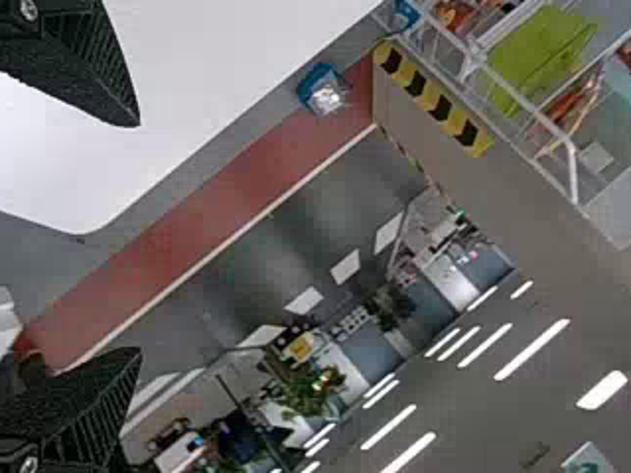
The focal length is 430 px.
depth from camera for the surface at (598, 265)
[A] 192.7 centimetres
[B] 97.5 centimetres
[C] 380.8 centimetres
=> A
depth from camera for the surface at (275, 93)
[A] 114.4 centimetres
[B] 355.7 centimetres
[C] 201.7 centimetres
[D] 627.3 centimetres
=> C
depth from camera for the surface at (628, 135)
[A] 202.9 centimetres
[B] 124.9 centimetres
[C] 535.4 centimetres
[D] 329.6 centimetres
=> A
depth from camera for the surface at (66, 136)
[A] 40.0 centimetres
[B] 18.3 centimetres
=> A
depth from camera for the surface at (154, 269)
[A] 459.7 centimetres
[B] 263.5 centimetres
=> B
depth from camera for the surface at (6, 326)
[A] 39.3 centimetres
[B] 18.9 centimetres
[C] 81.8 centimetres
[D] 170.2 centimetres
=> D
